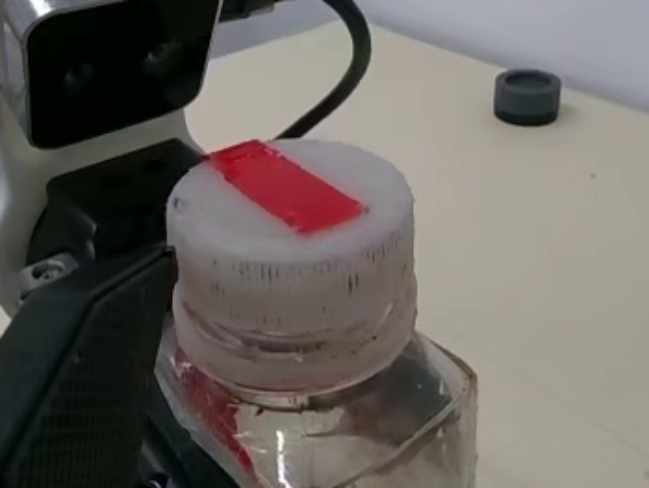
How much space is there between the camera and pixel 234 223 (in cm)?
11.4

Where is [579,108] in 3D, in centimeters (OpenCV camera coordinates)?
(25.8, -13.7, 72.1)

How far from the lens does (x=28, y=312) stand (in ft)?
0.25

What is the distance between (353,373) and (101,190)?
0.09 metres

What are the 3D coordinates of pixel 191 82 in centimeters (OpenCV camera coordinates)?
(-3.2, -3.9, 17.7)

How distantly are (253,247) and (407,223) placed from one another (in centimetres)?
2.5

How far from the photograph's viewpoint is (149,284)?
0.303 feet

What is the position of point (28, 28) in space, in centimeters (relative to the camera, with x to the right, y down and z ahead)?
(-5.6, -4.1, 13.7)

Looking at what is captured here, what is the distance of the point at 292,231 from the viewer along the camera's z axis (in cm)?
11.2

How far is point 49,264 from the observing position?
0.19 m

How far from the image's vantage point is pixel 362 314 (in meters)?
0.12

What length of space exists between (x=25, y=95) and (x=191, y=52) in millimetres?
37

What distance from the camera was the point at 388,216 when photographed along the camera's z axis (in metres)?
0.11

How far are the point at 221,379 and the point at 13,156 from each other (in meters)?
0.09

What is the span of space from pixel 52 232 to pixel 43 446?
0.13 meters

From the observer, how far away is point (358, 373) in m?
0.12

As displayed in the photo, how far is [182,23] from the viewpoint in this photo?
157mm
